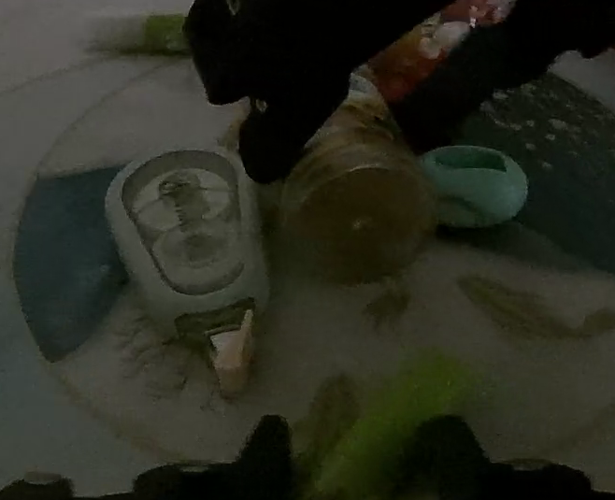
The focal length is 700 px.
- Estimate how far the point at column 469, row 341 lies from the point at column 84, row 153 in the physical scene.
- 6.7 inches
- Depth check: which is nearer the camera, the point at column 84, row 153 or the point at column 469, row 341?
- the point at column 469, row 341
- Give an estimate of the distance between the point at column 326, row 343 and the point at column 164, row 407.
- 1.9 inches
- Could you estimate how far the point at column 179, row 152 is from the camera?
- 9.7 inches
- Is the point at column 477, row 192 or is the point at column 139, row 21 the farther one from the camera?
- the point at column 139, row 21
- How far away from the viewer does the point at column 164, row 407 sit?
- 7.2 inches
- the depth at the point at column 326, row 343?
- 7.8 inches
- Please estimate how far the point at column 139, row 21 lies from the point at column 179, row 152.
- 4.7 inches
